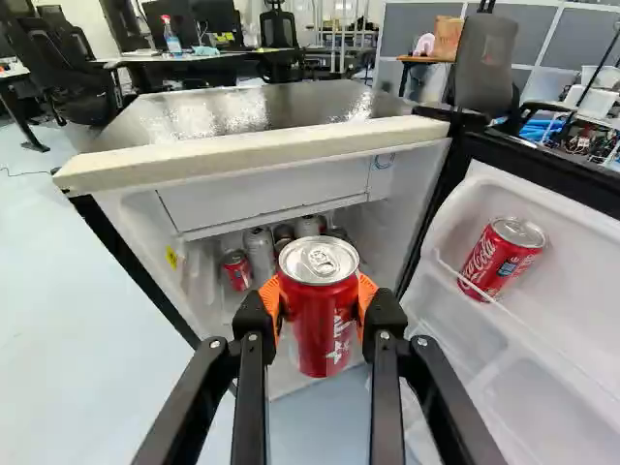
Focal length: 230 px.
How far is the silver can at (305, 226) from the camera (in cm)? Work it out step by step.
True size: about 6.0 cm
Endpoints: (294, 226), (320, 226)
Size in the image = 320 - 294 = 26 px
Depth = focal length * true size / size in the image = 230 * 6.0 / 26 = 53.1 cm
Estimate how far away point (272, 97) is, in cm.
41.4
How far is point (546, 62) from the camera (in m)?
2.256
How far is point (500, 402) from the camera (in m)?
0.318
